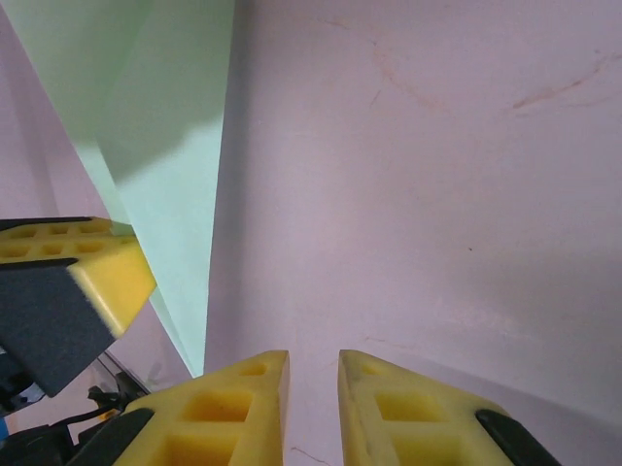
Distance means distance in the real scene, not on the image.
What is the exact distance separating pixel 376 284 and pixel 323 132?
0.185ft

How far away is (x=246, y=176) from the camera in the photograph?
0.17 meters

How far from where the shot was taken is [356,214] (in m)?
0.13

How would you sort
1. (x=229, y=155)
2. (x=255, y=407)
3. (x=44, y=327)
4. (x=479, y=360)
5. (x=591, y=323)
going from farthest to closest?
(x=229, y=155)
(x=44, y=327)
(x=479, y=360)
(x=591, y=323)
(x=255, y=407)

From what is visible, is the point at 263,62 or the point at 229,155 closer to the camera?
the point at 263,62

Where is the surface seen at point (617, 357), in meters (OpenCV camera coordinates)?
(0.069, 0.028, 0.084)

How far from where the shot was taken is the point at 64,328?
139 mm

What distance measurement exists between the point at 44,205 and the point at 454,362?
0.65m

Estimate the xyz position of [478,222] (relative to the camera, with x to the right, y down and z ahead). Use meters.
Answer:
(0.045, -0.003, 0.101)

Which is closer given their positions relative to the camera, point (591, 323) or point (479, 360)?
point (591, 323)

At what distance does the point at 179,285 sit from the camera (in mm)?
165

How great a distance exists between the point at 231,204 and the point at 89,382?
622mm

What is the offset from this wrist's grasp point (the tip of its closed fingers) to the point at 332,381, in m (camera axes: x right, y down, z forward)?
(0.009, 0.029, 0.068)

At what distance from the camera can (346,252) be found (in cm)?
13.9

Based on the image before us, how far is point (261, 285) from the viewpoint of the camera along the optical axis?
7.33 inches

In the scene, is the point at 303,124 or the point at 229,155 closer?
the point at 303,124

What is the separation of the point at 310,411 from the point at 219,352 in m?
0.09

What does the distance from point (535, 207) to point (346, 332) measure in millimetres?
83

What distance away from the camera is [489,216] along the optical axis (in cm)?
9.8

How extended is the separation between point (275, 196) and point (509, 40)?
10.1cm

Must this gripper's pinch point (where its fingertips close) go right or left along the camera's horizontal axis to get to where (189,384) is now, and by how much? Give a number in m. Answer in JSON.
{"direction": "left", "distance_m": 0.024}

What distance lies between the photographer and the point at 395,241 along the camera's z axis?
122 millimetres

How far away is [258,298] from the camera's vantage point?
7.57 inches

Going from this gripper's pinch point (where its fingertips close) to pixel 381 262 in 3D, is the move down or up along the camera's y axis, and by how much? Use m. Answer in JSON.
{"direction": "up", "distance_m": 0.024}

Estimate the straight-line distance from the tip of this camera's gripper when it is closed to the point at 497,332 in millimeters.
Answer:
51

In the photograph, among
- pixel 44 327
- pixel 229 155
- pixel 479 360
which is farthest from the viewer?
pixel 229 155

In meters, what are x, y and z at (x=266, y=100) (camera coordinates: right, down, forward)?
(-0.017, -0.053, 0.153)
